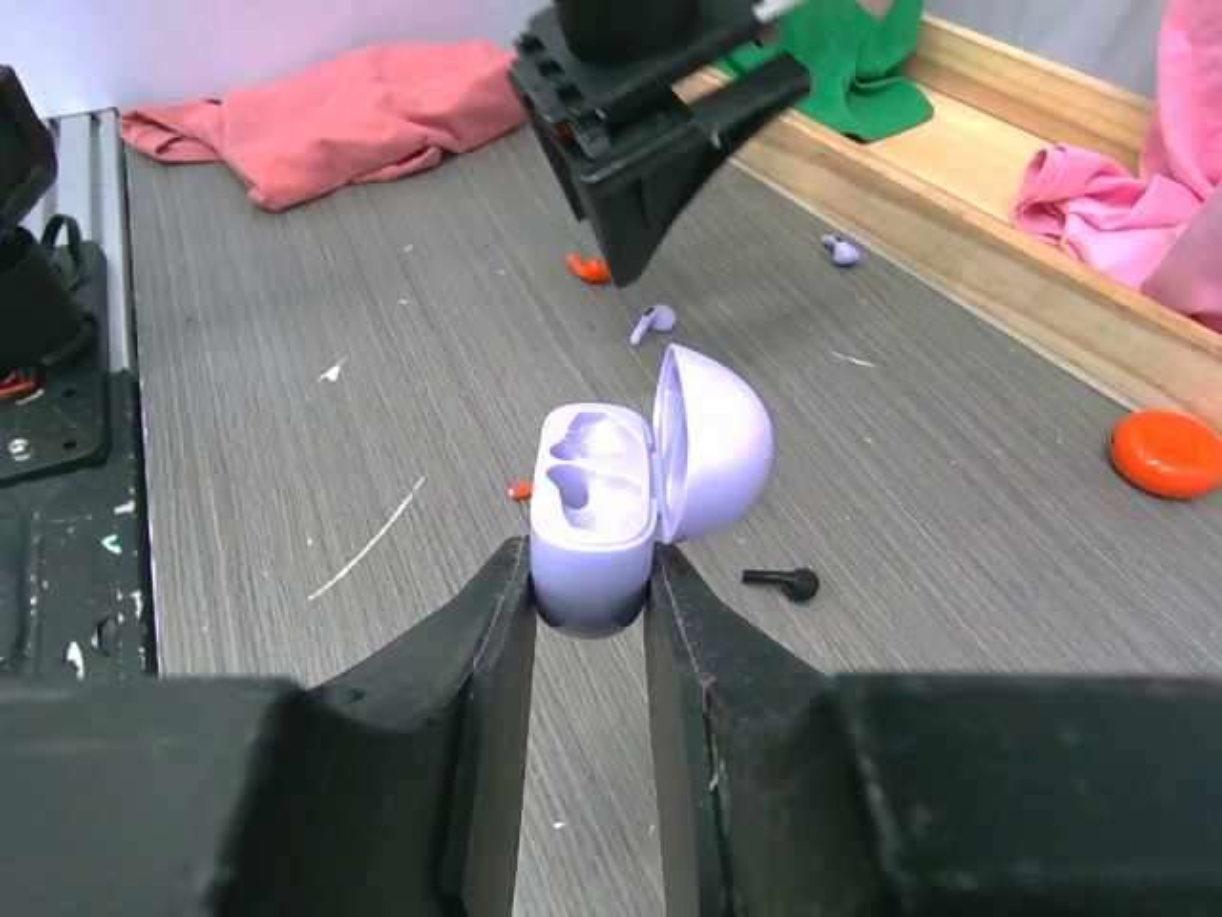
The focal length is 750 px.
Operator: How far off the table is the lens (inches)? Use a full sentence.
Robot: The lens's height over the table is 11.2 inches.
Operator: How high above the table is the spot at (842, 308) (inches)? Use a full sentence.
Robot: Measured up from the table, the spot at (842, 308) is at 0.0 inches.
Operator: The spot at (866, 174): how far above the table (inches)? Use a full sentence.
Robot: Measured up from the table, the spot at (866, 174) is at 1.8 inches.
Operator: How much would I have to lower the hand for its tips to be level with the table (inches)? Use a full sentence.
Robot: The tool tip's height over the table is 6.3 inches.
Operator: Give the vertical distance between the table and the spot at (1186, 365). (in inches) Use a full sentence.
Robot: Relative to the table, the height of the spot at (1186, 365) is 1.5 inches.
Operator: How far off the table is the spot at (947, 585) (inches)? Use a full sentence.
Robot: The spot at (947, 585) is 0.0 inches above the table.
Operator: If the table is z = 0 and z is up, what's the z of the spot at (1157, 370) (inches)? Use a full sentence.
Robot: The spot at (1157, 370) is 1.1 inches above the table.
